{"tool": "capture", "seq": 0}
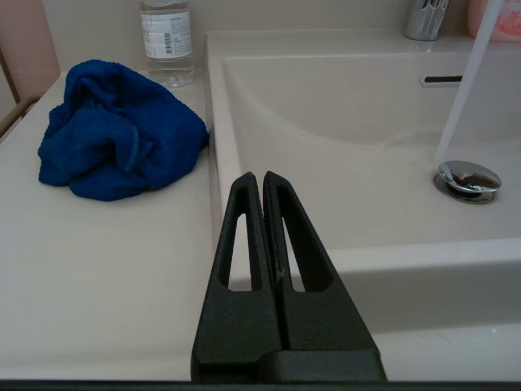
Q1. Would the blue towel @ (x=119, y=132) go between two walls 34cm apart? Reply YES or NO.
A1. YES

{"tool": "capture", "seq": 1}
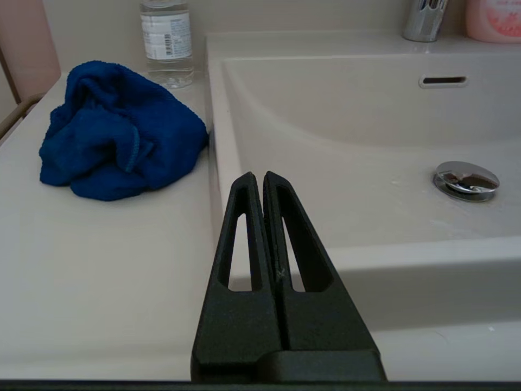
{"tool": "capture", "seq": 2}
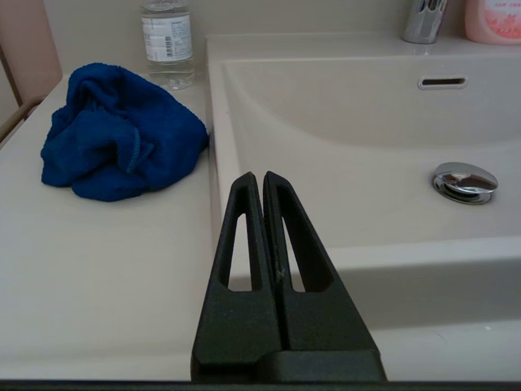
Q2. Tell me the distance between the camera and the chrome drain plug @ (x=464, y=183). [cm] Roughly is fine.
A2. ~42cm

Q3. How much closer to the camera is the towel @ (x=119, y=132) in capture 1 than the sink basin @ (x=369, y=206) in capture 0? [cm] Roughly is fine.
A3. 13cm

